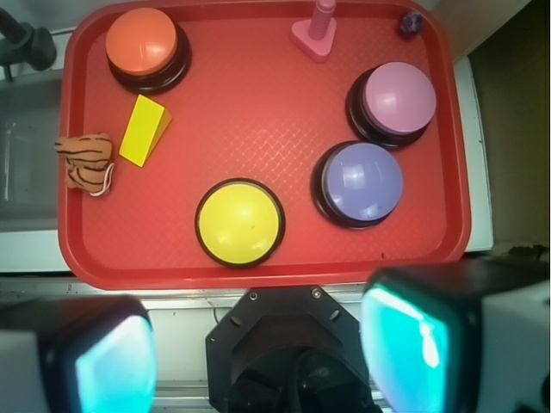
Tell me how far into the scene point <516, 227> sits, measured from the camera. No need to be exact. 272 millimeters
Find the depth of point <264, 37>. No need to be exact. 307 millimeters
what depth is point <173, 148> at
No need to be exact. 297 millimeters
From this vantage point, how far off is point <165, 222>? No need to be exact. 293 millimeters
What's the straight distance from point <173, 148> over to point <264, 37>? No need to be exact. 159 millimeters
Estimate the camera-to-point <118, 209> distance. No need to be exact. 292 millimeters
